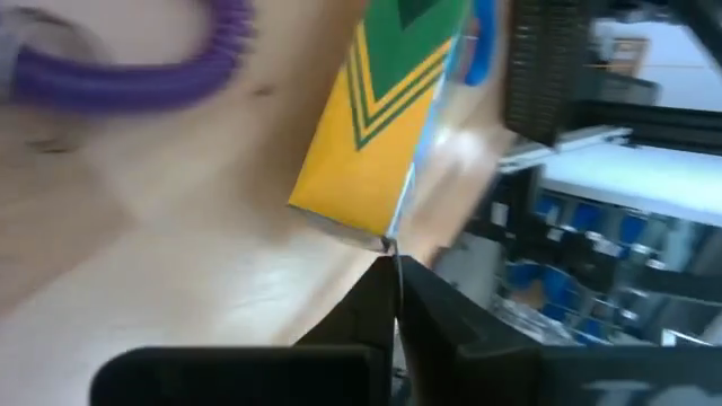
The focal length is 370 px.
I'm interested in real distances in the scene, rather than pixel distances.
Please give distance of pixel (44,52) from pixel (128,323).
64 millimetres

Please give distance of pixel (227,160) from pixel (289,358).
82 millimetres

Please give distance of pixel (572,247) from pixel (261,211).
573 millimetres

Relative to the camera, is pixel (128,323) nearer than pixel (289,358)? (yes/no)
No

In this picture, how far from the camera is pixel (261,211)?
121 millimetres

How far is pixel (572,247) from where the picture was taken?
564 millimetres

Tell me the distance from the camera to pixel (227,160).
105 millimetres

